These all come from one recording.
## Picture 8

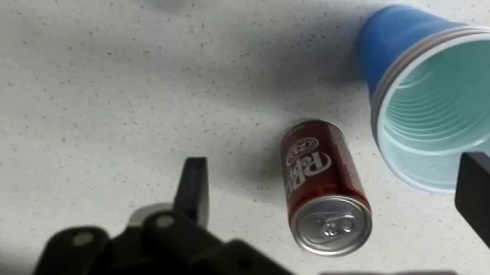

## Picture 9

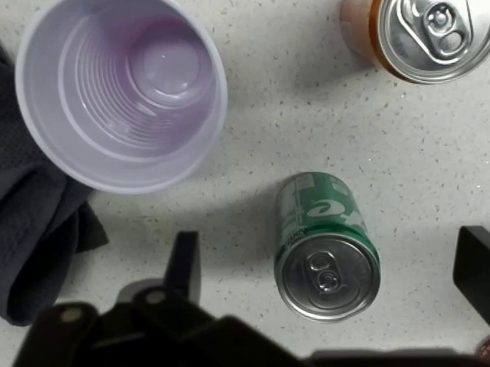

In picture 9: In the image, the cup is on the left.
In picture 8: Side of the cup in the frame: right.
